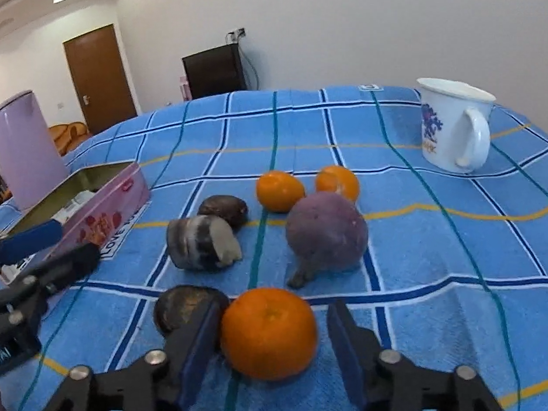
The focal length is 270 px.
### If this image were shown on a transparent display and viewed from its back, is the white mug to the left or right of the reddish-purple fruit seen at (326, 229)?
left

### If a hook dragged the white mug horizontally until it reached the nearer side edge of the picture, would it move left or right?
right

